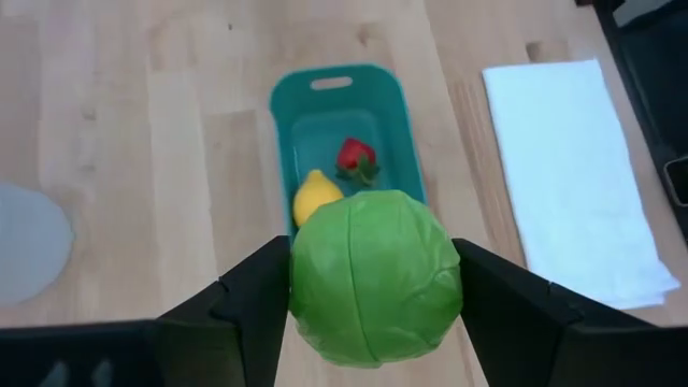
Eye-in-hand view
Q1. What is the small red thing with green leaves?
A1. A strawberry.

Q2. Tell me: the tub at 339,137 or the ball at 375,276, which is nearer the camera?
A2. ball

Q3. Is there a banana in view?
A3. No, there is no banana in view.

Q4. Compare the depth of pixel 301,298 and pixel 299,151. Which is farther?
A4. pixel 299,151

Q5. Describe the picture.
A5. A gripper holds a round green object above a wooden table with a teal tray containing a strawberry and a yellow lemon-like fruit, with a folded white cloth to the right.

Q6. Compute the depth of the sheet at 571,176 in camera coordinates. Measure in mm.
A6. 322

